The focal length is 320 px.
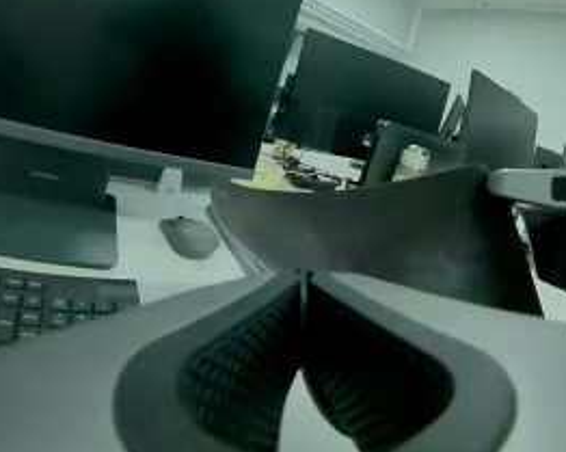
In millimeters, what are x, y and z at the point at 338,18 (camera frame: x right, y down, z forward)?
(710, -2603, 3514)

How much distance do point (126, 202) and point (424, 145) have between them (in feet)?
2.664

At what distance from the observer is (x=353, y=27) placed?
12.025 feet

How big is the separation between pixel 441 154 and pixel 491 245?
2.752 feet

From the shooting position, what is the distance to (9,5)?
22.8cm

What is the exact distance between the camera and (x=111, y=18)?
0.926ft

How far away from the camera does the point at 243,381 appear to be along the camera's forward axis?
93 mm

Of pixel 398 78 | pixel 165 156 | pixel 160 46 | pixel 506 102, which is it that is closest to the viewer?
pixel 160 46

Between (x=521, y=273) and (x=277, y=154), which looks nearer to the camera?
(x=521, y=273)

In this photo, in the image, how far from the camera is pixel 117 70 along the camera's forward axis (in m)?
0.313

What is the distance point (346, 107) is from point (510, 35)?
3929 mm

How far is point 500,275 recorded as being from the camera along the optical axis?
0.735 feet

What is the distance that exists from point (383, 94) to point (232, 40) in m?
0.787

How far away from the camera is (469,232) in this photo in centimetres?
22.5

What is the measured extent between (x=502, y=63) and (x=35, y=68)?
181.44 inches

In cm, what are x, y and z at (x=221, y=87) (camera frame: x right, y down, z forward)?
(-8.0, -16.9, 37.8)

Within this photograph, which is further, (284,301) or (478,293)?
(478,293)

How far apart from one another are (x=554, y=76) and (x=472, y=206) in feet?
13.831

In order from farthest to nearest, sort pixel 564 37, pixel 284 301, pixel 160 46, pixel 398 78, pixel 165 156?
pixel 564 37 > pixel 398 78 > pixel 165 156 > pixel 160 46 > pixel 284 301

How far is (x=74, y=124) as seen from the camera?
12.56 inches

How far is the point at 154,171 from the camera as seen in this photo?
58.7 cm

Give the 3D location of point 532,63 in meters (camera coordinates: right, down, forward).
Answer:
(3.046, -1.726, 2.952)
